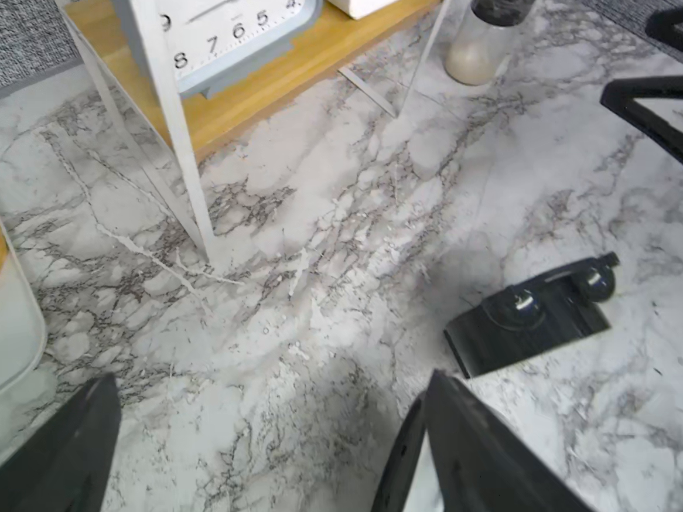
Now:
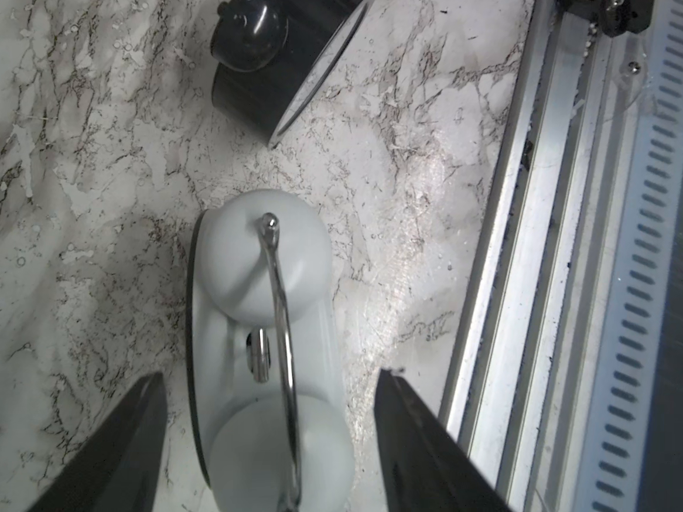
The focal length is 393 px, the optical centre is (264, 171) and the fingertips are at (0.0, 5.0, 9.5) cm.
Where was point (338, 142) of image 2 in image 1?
[521, 411]
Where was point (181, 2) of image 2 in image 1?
[438, 238]
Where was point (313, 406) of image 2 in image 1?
out of view
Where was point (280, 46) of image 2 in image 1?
[529, 327]
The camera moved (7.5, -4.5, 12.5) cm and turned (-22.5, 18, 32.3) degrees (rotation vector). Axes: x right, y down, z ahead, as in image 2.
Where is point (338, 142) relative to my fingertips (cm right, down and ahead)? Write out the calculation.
Match in image 1: (521, 411)
Lens distortion: small, but non-square pixels can throw off triangulation
Depth by eye: about 27.6 cm
Right of the camera = (x - centre x) * depth / focal length = (338 - 264) * 27.6 / 393 = 5.2 cm
Down from the camera = (y - centre y) * depth / focal length = (142 - 171) * 27.6 / 393 = -2.0 cm
Offset = (right, down, depth) - fingertips = (5.2, -2.0, 27.6) - (0.0, 5.0, 9.5) = (5.2, -7.0, 18.1) cm
Is that point where the fingertips would close? no
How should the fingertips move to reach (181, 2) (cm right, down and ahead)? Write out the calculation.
Match in image 1: (438, 238)
Lens distortion: small
Without the rotation = (438, 238) rotated by (22.5, -18, -32.3) degrees = (280, 22)
Shift in x = 280 - 181 = 99 px
Pixels from centre = 280 - 264 = 16 px
Depth = (focal length * move right - pixels from centre * move ahead) / shift = (393 * 7.5 - 16 * 12.5) / 99 = (2947.5 - 200) / 99 = 2747.5 / 99 = 27.8 cm
Right of the camera: about -5.9 cm
Down from the camera: about -11.3 cm
Offset = (right, down, depth) - fingertips = (-5.9, -11.3, 27.8) - (0.0, 5.0, 9.5) = (-5.9, -16.3, 18.3) cm
Is that point where the fingertips would close? no
